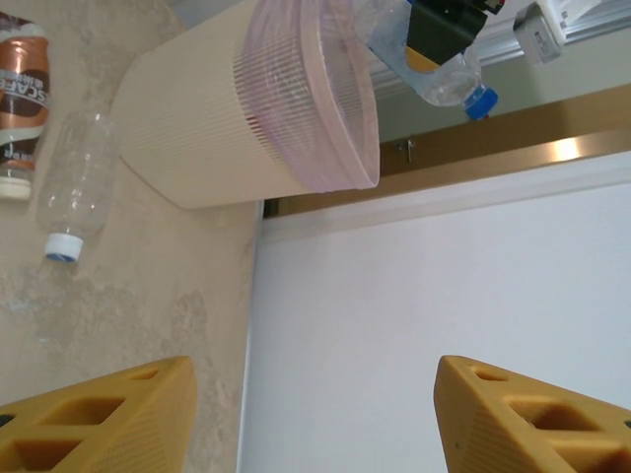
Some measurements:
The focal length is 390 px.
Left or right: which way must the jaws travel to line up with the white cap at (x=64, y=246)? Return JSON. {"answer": "left"}
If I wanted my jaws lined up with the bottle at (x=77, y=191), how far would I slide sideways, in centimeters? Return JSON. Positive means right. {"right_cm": -24.4}
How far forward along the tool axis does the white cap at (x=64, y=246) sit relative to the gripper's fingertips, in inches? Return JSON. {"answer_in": 10.0}
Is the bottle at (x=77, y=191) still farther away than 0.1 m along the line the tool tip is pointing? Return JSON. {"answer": true}
